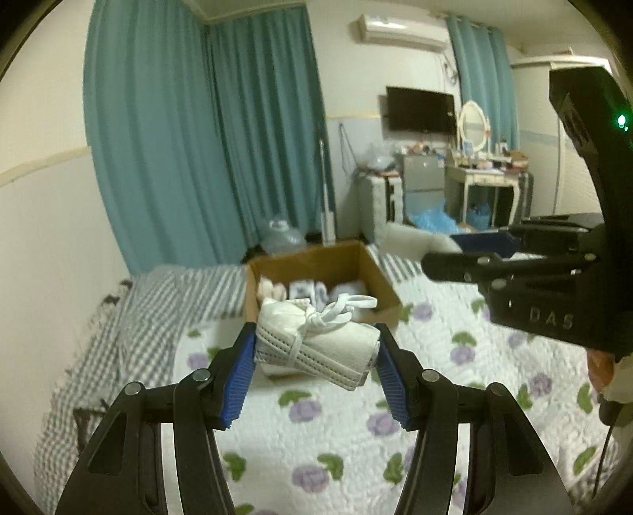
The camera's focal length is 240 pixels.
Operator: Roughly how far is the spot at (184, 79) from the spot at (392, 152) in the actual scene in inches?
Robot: 65.7 inches
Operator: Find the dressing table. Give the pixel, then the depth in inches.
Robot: (486, 179), 64.6 inches
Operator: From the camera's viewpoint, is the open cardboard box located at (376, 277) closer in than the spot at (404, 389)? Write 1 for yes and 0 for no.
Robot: 0
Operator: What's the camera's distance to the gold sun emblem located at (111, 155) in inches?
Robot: I can't see the gold sun emblem here.
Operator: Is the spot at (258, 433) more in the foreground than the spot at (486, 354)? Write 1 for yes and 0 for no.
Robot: 1
